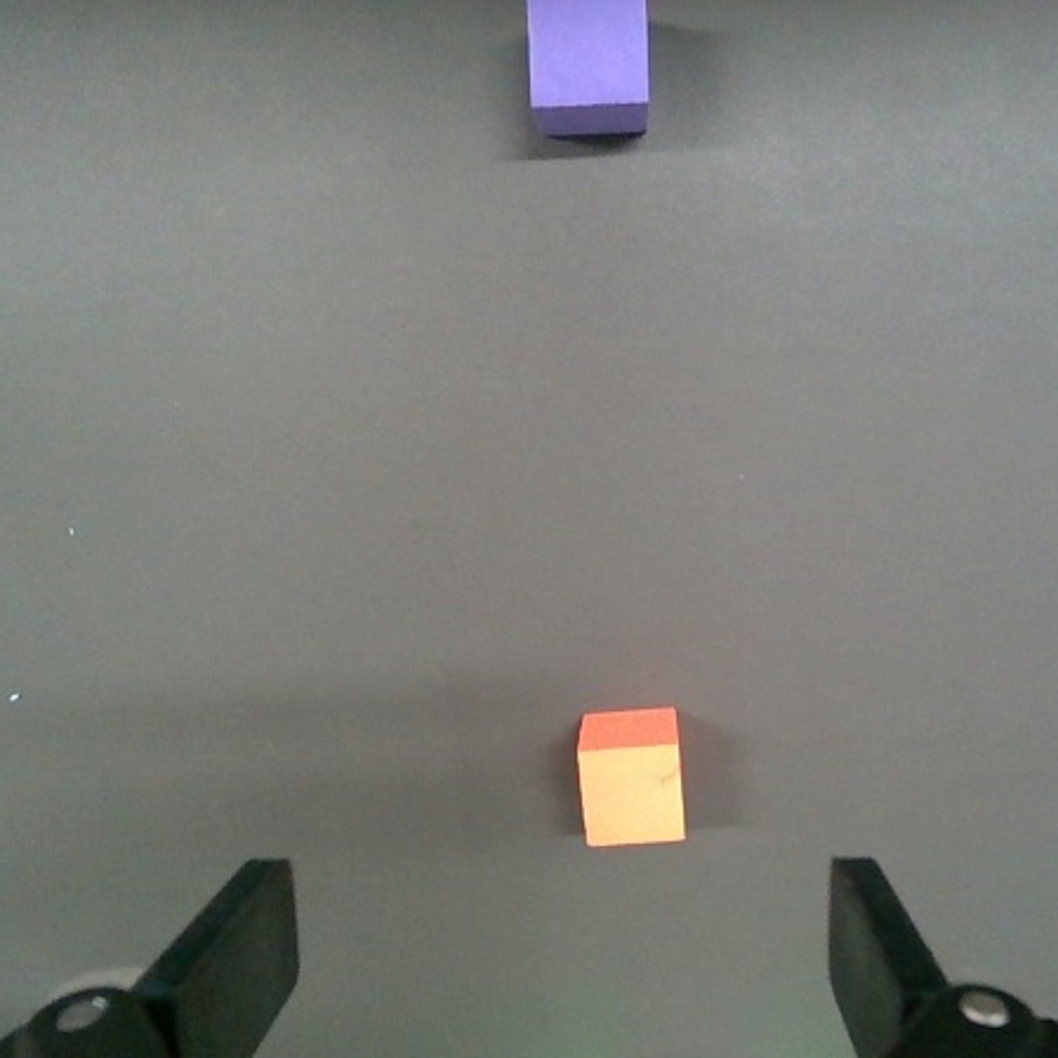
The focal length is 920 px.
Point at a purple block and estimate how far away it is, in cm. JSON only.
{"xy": [592, 67], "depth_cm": 46.9}
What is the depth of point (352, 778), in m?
0.62
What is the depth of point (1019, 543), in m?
0.57
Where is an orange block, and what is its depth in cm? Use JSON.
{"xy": [627, 774], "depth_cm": 54.9}
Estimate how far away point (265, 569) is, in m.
0.59
